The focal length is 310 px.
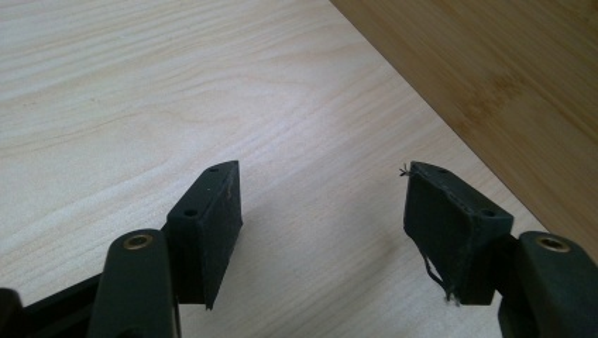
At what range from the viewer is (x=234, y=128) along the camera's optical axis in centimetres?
12.9

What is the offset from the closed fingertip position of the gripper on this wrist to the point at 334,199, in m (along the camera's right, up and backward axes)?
(0.004, -0.004, -0.004)

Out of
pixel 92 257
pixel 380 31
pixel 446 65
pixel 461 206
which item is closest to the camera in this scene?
pixel 461 206

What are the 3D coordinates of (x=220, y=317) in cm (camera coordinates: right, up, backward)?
(-2.5, -4.7, -9.7)

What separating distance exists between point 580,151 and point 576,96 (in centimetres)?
1.8

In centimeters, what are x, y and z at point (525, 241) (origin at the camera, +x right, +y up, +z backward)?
(4.5, -1.4, -6.1)

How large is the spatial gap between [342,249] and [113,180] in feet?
0.292

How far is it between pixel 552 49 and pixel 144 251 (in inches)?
4.83

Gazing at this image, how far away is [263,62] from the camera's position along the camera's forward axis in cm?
14.8

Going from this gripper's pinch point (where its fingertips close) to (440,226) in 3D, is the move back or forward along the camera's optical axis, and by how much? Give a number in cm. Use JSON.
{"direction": "back", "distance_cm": 3.5}

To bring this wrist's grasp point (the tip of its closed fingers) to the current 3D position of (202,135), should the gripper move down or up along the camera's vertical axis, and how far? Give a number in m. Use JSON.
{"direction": "up", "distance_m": 0.021}

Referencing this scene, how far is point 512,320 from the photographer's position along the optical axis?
0.195ft

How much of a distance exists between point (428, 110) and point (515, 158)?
41mm

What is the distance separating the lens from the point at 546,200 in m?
0.112

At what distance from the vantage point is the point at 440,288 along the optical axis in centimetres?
10.5

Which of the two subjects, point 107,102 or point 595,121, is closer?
point 595,121

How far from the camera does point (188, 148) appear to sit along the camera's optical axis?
12.4 cm

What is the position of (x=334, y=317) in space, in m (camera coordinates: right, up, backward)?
(0.012, -0.048, -0.099)

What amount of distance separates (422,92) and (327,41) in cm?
5.4

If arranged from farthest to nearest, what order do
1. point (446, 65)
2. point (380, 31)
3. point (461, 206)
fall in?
point (380, 31), point (446, 65), point (461, 206)

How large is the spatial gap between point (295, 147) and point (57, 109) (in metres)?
0.102

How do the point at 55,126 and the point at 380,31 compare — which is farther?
the point at 380,31

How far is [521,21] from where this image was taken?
9.5 cm

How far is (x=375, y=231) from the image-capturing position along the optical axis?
0.371 feet

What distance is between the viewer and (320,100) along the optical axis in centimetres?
13.9

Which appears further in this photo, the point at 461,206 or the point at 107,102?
the point at 107,102

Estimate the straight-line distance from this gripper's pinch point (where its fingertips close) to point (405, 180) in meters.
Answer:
0.035
